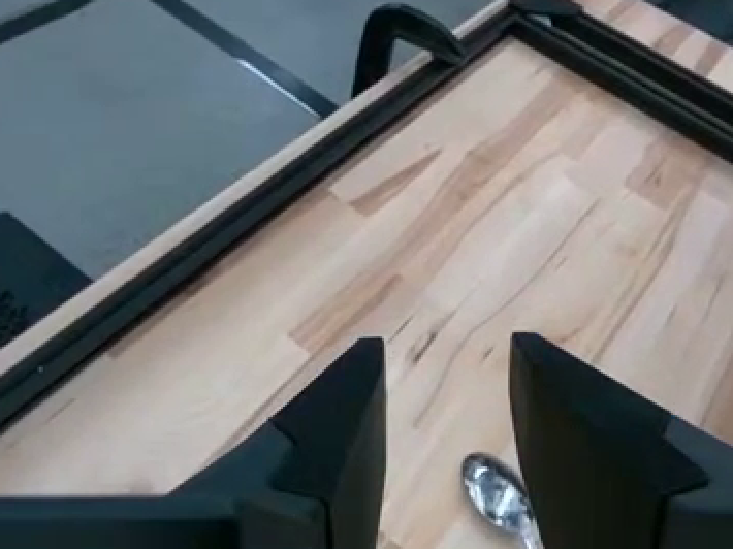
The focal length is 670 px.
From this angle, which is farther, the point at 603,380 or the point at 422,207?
the point at 422,207

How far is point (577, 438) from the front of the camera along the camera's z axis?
76 millimetres

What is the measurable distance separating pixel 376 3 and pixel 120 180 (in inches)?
42.58

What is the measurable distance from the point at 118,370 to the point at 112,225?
47.52 inches

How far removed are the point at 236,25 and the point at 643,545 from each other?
6.993 feet

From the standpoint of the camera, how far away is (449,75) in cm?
61.2

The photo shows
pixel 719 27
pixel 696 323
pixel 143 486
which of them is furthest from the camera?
pixel 719 27

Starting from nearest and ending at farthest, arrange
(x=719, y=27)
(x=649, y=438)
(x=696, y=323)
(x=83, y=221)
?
(x=649, y=438), (x=696, y=323), (x=83, y=221), (x=719, y=27)

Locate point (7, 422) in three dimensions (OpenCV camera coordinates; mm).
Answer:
(-204, 83, 387)

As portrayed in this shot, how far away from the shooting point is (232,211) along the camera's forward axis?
479 millimetres

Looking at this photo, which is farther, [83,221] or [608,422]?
[83,221]

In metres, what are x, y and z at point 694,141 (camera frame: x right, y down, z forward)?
(0.314, -0.127, 0.624)

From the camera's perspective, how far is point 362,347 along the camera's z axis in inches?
3.99

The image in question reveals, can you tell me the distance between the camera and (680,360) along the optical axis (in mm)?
479

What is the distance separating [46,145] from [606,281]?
151.9 centimetres

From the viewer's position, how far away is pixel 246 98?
1.830 metres

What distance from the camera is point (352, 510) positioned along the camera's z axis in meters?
0.070

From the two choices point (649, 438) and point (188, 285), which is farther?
point (188, 285)

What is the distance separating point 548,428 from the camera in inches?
3.37

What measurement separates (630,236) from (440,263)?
0.169m

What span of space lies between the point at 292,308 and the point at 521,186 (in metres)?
0.227

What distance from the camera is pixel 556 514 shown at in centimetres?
8.5

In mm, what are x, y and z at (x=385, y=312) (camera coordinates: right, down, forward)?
(13, 26, 468)
